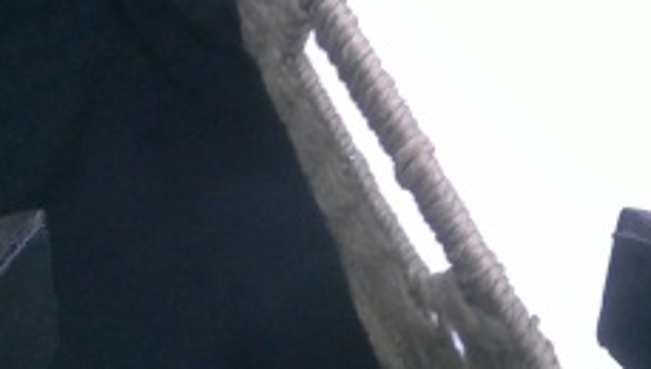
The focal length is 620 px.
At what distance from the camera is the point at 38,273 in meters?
0.08

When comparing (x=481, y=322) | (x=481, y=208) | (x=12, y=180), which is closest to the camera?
(x=481, y=322)

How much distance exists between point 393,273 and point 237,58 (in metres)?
0.11

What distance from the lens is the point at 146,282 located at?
23.5cm

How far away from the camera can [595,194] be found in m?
0.29

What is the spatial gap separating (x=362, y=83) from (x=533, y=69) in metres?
0.17

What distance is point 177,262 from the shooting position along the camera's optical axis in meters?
0.24

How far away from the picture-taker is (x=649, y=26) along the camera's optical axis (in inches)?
12.79

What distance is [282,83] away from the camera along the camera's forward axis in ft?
0.74

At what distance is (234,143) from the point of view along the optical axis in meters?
0.25

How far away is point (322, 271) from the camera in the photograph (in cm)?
24.2

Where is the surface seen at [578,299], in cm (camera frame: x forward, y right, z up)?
(28.1, 11.0, -5.1)

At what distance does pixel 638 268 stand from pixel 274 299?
16.7 cm

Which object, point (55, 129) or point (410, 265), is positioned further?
point (55, 129)

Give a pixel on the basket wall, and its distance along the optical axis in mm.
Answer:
[402,327], 212 mm

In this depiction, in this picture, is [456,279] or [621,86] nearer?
[456,279]

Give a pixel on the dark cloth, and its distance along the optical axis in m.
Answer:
(129, 254), 0.237 m

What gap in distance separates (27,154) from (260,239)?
9.9 centimetres

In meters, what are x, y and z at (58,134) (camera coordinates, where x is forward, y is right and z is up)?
(0.241, -0.108, 0.020)
